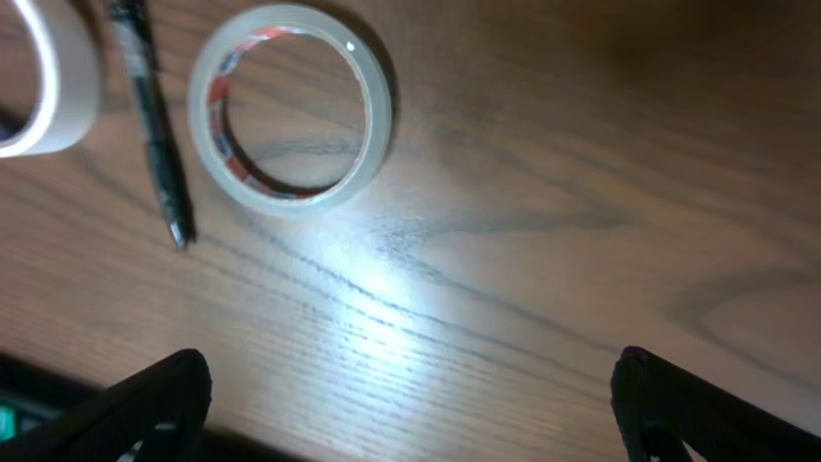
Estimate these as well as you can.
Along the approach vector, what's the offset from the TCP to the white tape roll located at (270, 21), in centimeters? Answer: 12.5
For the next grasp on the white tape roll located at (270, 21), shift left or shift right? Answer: left
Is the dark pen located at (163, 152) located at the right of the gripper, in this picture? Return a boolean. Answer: False
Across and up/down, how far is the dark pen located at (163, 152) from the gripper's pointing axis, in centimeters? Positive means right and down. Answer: -12.2, -2.0
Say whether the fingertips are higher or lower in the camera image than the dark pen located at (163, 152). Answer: Lower
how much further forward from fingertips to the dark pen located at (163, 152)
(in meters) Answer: 0.131
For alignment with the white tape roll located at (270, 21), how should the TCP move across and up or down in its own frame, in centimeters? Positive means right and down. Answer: -5.9, -7.9
